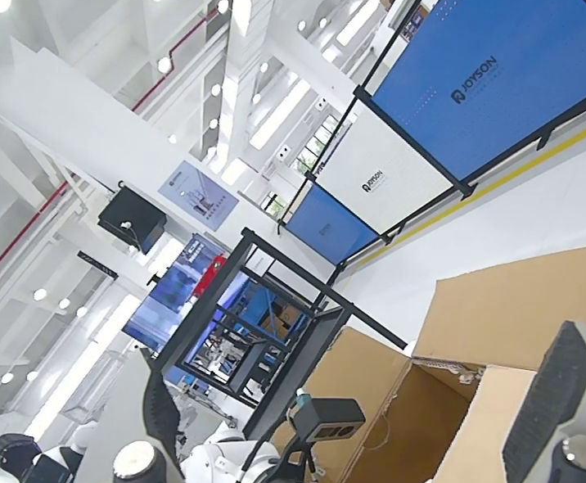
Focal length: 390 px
closer to camera (the surface at 444,336 vs the surface at 513,400):
surface at 513,400
range to the surface at 517,278 (m):
0.380
Euclidean distance the surface at 513,400 to the surface at 498,435 (m):
0.033
the surface at 356,354 range from camera (m):
0.553
d(the surface at 356,354, the surface at 571,289) (m):
0.319
the surface at 498,435 camera distance (m):
0.283
the surface at 571,289 depth from viewpoint (m):
0.302
